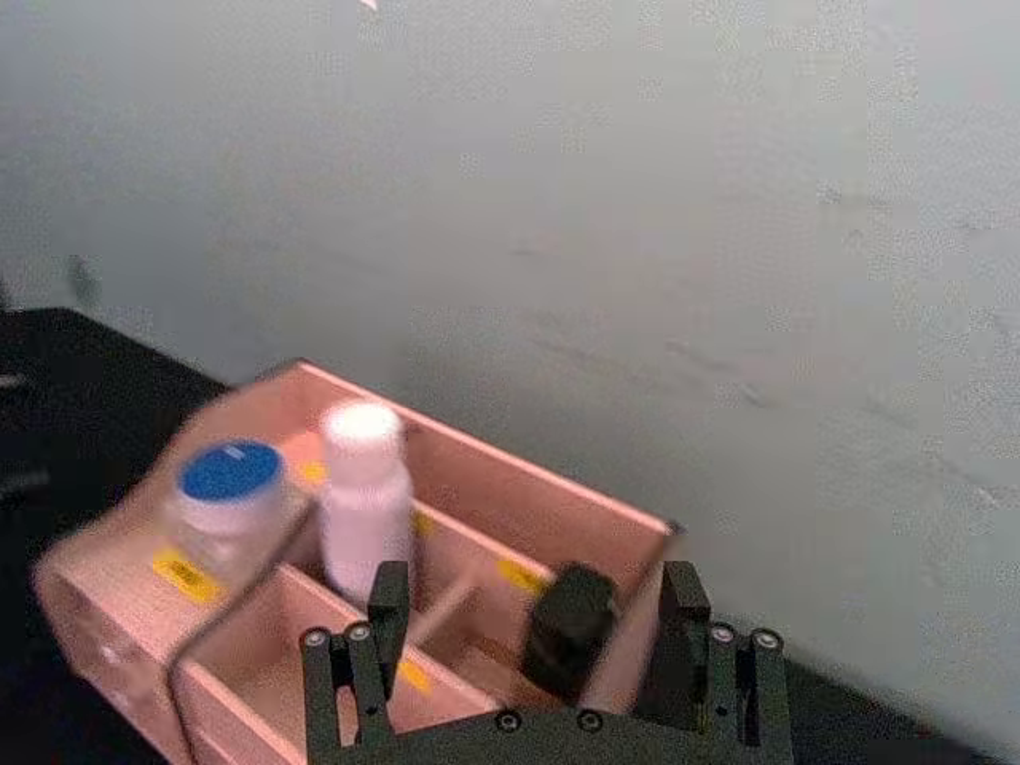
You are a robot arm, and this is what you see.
Determine the physical width of the white bottle located at x=367, y=498.
[A] 10 millimeters [B] 16 millimeters [C] 26 millimeters [D] 42 millimeters
D
Let me know the depth of the white bottle located at x=367, y=498.
[A] 461 millimeters [B] 284 millimeters
B
